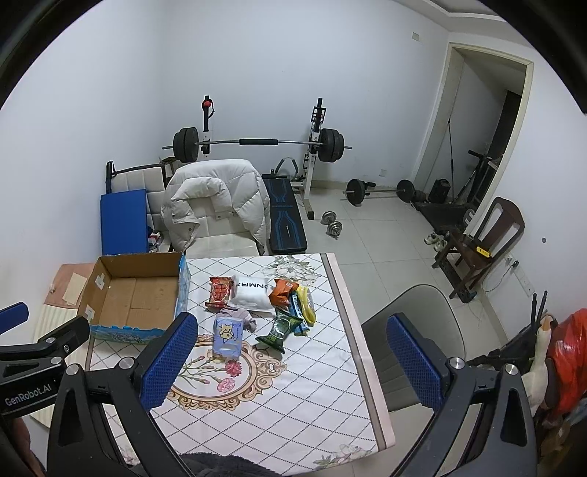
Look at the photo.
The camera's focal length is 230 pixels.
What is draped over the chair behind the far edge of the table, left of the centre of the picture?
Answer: It is a white puffy jacket.
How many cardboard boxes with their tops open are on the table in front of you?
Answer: There is one open cardboard box on the table.
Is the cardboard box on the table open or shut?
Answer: Open
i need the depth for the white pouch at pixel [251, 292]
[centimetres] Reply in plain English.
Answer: Maybe 63.8 cm.
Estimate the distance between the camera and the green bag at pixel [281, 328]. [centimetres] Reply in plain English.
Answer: About 58.5 cm from the camera.
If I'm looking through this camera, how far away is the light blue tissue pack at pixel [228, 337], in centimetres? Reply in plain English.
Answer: Its depth is about 54.7 cm.
